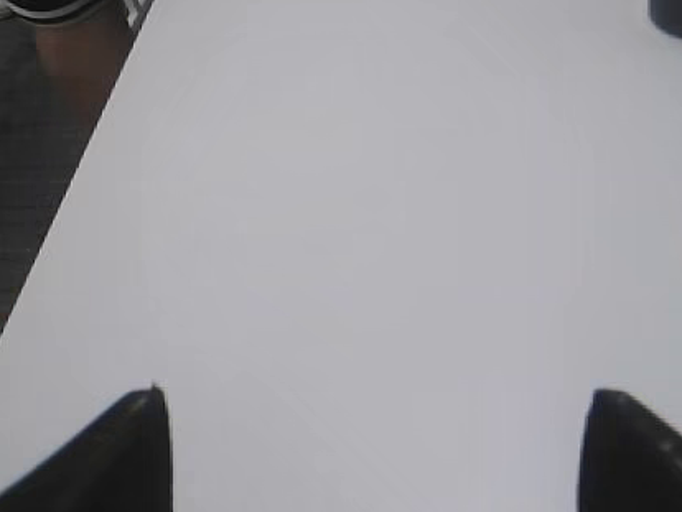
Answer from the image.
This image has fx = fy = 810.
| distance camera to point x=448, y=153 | 39 cm |
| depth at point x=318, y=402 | 32 cm |
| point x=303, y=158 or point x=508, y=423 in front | point x=508, y=423 |
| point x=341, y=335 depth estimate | 34 cm |
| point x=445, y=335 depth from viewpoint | 33 cm |
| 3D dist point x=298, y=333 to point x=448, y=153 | 12 cm |
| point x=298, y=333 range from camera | 34 cm |
